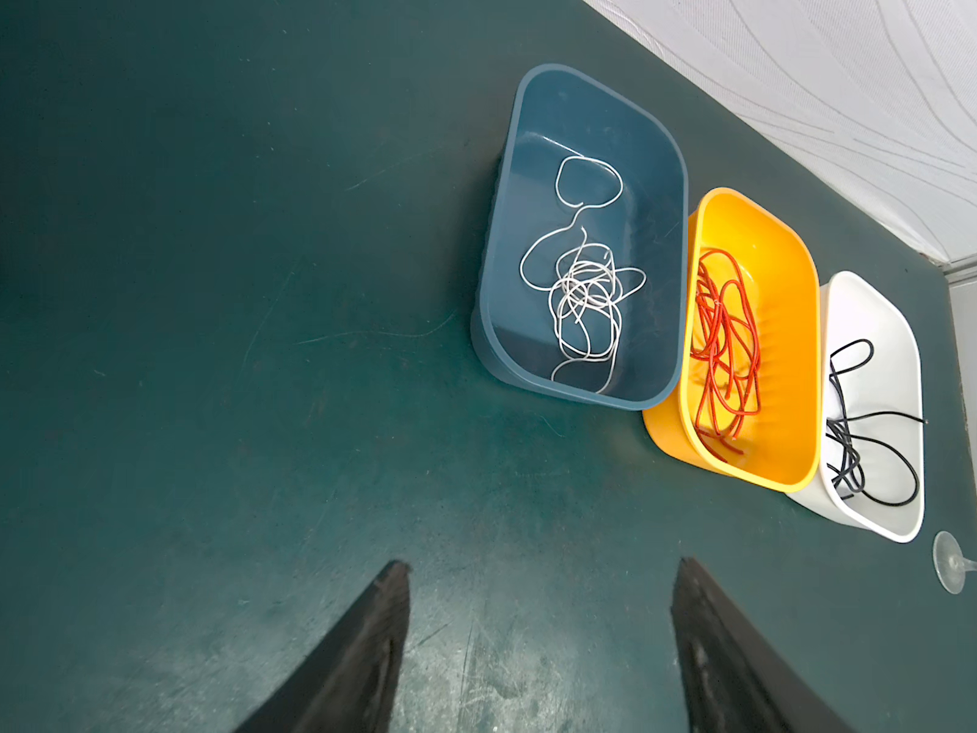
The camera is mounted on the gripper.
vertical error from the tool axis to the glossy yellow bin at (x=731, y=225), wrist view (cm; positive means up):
1
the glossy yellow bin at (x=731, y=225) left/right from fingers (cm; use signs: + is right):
19
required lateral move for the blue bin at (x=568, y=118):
right
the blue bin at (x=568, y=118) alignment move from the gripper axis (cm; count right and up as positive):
(2, 10)
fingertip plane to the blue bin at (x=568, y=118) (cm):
34
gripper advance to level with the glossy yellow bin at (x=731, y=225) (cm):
36
